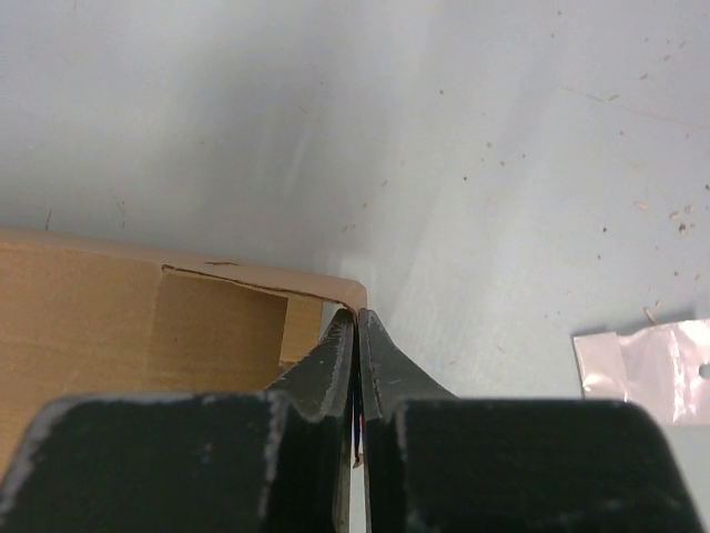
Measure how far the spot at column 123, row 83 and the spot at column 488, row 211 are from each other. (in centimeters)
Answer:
My estimate is 21.4 cm.
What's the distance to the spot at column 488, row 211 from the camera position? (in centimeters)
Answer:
Looks like 23.5 cm.
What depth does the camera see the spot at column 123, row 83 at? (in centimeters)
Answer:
Depth: 23.8 cm.
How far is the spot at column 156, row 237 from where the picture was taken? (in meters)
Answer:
The depth is 0.236 m.
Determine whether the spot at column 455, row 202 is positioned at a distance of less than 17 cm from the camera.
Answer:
No.
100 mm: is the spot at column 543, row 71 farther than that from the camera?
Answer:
Yes.
